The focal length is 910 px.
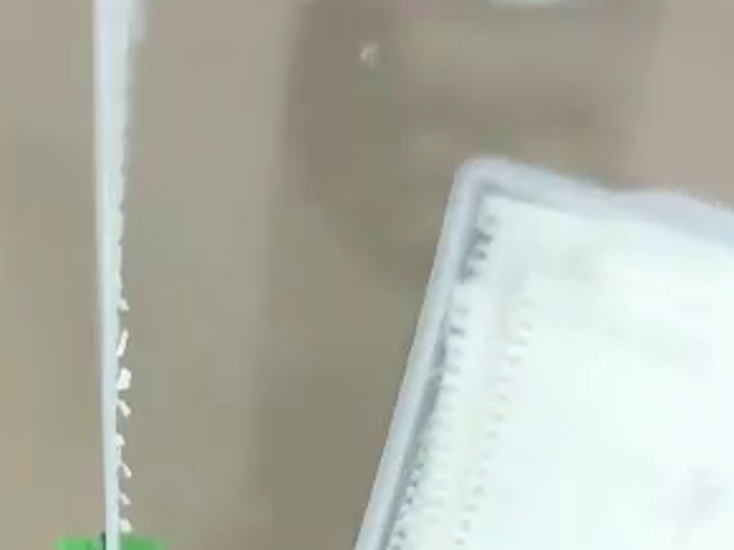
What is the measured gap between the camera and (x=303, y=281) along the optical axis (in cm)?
39.9

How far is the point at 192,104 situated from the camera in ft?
1.291

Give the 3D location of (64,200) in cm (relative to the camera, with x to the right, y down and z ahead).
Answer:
(-13.6, -3.6, 40.3)

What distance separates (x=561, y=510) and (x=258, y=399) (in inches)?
5.71

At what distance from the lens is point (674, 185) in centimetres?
38.2

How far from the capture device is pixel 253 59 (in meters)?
0.389

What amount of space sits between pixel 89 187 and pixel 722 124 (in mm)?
281

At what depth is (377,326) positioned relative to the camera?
1.307ft

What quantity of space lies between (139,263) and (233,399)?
0.075m

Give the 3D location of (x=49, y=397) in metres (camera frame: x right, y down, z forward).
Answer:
(-0.150, 0.057, 0.414)

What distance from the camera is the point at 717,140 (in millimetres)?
378

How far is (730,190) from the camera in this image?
37.9 cm

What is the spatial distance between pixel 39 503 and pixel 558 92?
0.310 m

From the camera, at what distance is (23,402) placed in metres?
0.415

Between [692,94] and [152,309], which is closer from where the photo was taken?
[692,94]

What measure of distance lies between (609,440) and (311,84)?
0.199 meters

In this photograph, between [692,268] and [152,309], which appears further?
[152,309]

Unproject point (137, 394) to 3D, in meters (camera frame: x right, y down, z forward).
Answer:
(-0.105, 0.055, 0.410)

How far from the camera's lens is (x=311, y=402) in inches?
15.92

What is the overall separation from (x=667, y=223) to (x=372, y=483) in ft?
0.567
